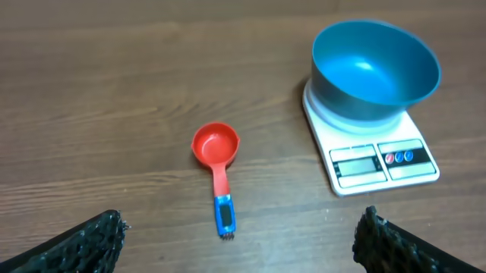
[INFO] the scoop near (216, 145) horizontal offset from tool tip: left: 4 centimeters
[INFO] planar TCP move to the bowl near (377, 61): right: 22 centimeters, up: 1 centimeter
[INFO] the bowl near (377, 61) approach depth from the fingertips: 34 centimeters
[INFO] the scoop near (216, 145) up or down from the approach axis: down
